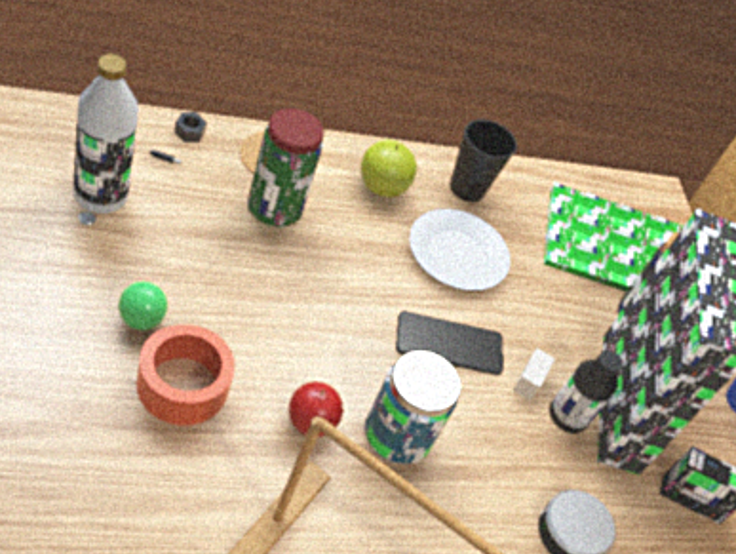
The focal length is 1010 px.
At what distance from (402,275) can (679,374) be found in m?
0.408

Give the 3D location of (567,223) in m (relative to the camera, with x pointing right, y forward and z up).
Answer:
(0.295, 1.484, 0.079)

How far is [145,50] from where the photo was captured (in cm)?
261.4

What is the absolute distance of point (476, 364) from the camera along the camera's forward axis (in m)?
1.276

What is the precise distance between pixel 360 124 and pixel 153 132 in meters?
1.296

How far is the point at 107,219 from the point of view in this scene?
50.41 inches

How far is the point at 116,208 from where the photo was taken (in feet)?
4.236

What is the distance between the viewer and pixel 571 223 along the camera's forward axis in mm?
1487

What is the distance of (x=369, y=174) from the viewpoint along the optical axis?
1394 millimetres

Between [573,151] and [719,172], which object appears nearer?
[719,172]

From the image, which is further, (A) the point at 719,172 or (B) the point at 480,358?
(A) the point at 719,172

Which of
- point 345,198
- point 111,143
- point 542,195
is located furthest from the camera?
point 542,195

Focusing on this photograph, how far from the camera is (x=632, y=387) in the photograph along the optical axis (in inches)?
47.29

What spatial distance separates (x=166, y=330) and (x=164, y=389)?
3.10 inches

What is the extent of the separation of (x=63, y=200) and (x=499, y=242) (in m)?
0.589

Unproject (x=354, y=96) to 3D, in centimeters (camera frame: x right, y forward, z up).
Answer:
(-3.5, 271.8, 48.7)

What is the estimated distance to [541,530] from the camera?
1.141 meters
